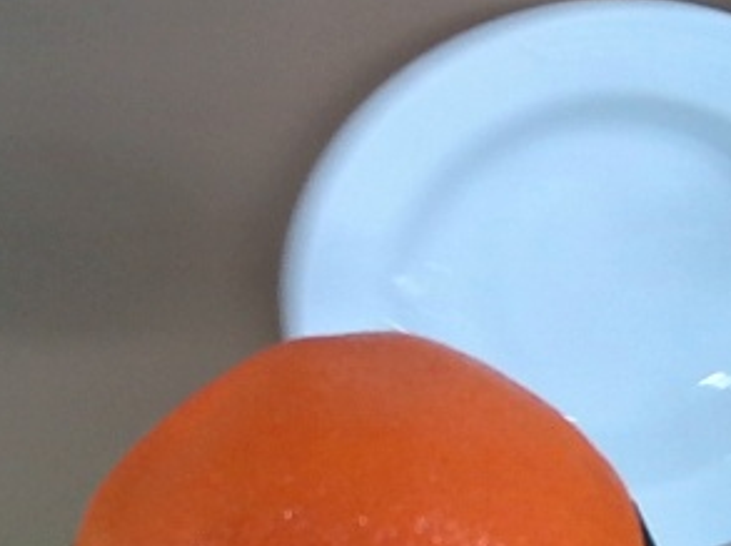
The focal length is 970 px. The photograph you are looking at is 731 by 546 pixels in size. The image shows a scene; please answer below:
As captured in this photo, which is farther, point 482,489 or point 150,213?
point 150,213

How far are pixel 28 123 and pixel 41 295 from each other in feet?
0.230

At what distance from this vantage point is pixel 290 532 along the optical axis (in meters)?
0.113

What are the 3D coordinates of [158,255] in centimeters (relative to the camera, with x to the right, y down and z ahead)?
(-7.7, -0.7, 37.1)

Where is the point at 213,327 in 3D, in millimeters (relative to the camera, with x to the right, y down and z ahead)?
(-58, 21, 384)

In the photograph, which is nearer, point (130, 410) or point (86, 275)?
point (86, 275)

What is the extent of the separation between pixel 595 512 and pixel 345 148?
0.209 metres

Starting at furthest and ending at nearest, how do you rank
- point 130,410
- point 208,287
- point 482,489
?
point 130,410
point 208,287
point 482,489

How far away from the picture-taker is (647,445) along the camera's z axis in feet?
1.236

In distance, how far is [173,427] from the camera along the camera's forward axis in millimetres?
132

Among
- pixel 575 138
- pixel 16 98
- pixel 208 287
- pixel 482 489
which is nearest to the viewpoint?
pixel 482 489

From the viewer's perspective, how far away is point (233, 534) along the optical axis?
0.114 meters

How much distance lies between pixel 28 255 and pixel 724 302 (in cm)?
26.1

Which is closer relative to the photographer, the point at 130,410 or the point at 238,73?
the point at 238,73

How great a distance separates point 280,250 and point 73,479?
14.4 cm

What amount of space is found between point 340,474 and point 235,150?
24.5 centimetres

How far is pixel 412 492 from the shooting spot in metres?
0.117

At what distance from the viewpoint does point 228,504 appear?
116 mm

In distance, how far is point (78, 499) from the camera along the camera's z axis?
428 millimetres

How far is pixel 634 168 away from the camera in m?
0.328

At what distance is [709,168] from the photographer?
0.323m

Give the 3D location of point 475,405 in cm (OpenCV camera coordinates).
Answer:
(1.5, 1.7, 13.0)

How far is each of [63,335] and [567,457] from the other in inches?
11.79
